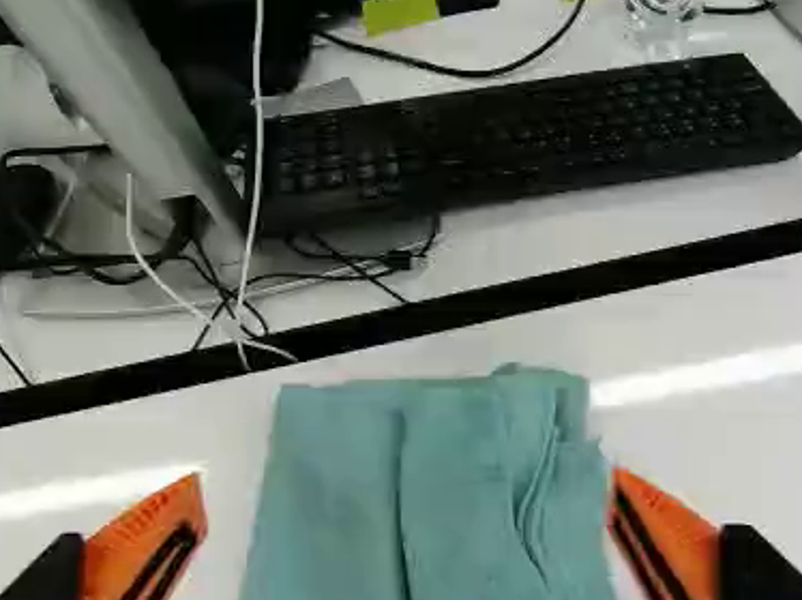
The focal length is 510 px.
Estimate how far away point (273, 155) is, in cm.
41.1
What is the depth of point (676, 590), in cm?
13.3
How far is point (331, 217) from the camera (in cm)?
38.5
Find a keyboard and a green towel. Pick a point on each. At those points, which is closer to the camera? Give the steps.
Keyboard: at (526, 136), depth ≈ 40.0 cm
Green towel: at (423, 549), depth ≈ 29.0 cm
Compare the depths: 29.0 < 40.0
Closer to the camera: green towel
